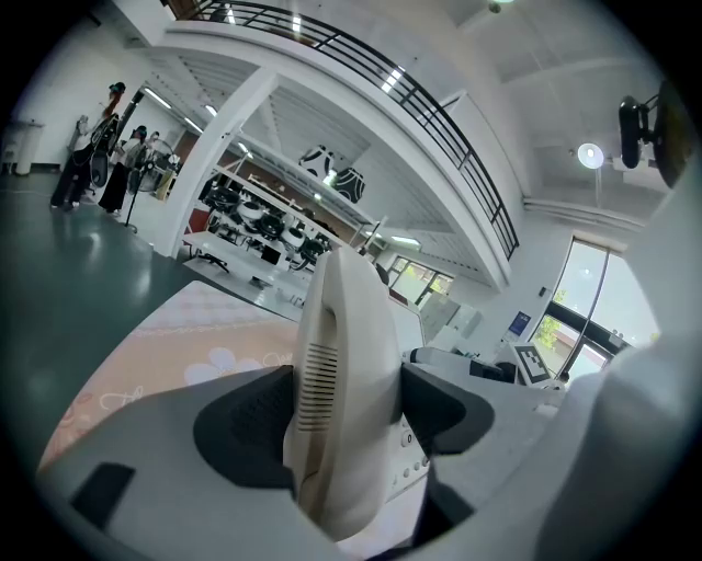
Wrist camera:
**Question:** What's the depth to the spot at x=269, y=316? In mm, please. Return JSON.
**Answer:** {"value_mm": 565}

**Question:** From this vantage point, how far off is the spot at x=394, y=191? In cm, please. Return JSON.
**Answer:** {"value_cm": 279.1}

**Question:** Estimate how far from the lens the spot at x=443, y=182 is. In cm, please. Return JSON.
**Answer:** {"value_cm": 175.0}

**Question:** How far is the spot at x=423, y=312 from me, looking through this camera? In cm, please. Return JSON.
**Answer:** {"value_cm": 388.0}

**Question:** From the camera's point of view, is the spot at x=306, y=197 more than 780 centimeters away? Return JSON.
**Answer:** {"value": false}

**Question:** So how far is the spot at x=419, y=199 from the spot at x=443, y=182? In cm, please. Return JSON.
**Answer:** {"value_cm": 84.7}

